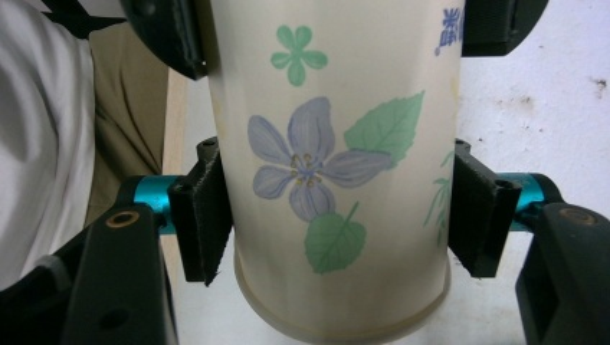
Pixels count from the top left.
Q1. what is distance between the spot at <377, 207> and the spot at <289, 230>
(Unit: centimetres)
A1. That's roughly 2.1 centimetres.

Q2. how far apart the spot at <510, 295> and the spot at <25, 269>
(Unit: centimetres)
A2. About 31.9 centimetres, straight-line.

Q3. Can you tell how far the spot at <25, 269> is from the camera? (Unit: centimetres)
A3. 22.1 centimetres from the camera.

Q4. Which of these two is further from the camera: the spot at <377, 207>, the spot at <501, 99>?
A4. The spot at <501, 99> lies farther out.

Q5. Is the camera more than 14 centimetres away from the spot at <289, 230>? Return a boolean.
A5. false

